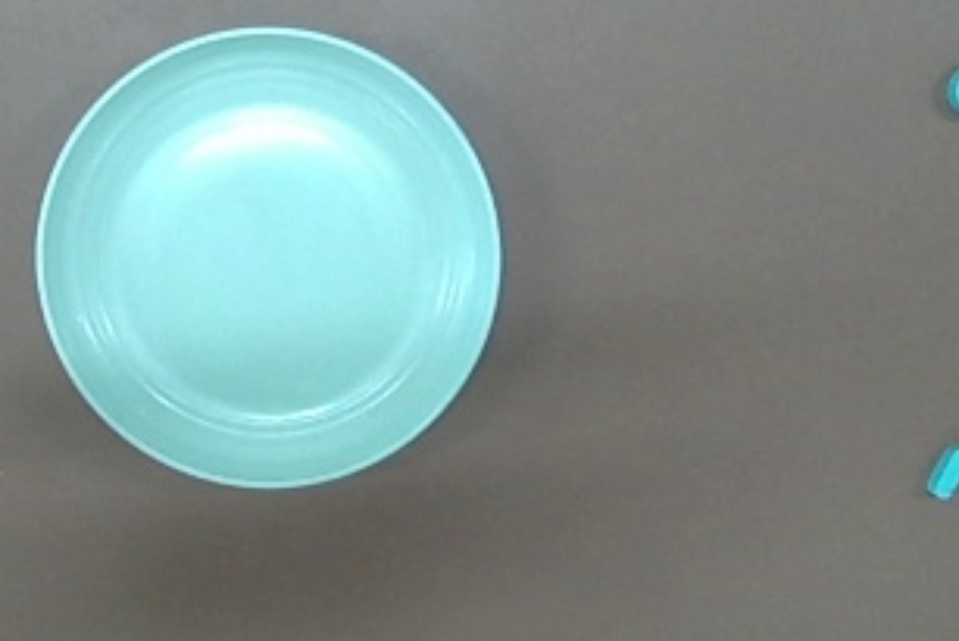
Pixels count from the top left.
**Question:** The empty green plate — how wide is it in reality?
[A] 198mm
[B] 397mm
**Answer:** [A] 198mm

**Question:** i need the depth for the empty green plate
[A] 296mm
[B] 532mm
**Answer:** [B] 532mm

